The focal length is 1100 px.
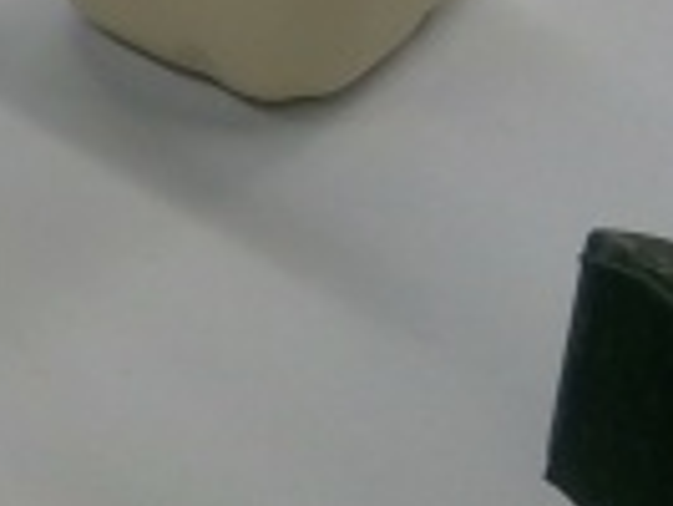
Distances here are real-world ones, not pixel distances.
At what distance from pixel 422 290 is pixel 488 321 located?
13mm

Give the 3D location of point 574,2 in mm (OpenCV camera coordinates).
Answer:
(53, -58, 281)

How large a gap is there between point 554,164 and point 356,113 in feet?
0.14

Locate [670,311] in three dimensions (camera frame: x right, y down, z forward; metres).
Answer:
(0.025, 0.005, 0.093)

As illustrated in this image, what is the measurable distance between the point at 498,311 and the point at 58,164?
95 millimetres

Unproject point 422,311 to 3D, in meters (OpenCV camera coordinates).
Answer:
(0.015, 0.011, 0.211)

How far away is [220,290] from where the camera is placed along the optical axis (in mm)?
211

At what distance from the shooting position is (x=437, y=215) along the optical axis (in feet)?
0.75

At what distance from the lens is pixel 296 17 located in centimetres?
22.7

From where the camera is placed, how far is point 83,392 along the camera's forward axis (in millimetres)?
192

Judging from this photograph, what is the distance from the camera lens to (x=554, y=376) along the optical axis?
203 millimetres

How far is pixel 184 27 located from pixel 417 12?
51mm

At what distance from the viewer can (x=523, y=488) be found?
18.7 cm

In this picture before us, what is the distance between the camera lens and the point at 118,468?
0.18 metres

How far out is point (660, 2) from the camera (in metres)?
0.28

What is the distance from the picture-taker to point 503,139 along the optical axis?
0.807 feet
